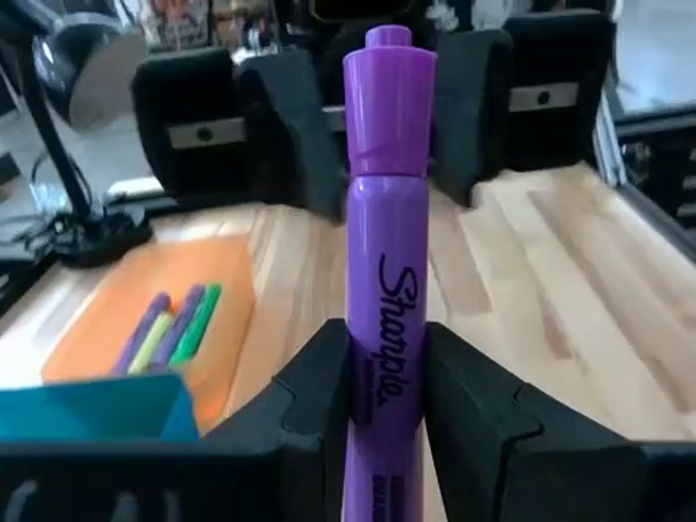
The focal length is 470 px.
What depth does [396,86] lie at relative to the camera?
3.33 inches

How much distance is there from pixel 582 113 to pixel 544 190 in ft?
1.365

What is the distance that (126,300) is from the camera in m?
0.453

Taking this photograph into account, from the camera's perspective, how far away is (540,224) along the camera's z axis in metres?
0.516

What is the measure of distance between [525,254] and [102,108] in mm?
478

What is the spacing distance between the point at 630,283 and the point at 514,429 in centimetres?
41.5

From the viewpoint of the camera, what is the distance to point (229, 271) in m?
0.485

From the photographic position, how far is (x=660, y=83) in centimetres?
285.7

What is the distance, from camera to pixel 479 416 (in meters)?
0.067

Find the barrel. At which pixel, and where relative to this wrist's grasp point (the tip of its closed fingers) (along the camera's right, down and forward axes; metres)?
(384, 380), offset (-0.003, 0.003, -0.020)

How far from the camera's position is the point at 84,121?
50.5 cm

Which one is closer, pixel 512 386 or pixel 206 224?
pixel 512 386

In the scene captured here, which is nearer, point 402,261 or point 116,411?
point 402,261

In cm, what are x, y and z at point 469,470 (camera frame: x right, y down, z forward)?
(1.8, 3.2, 7.1)

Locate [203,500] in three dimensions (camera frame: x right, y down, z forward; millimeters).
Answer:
(-11, 18, 36)

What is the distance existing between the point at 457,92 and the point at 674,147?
0.633m

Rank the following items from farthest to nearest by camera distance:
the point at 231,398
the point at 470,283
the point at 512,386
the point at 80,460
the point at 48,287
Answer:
1. the point at 48,287
2. the point at 470,283
3. the point at 231,398
4. the point at 512,386
5. the point at 80,460

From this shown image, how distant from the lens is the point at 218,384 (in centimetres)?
36.4
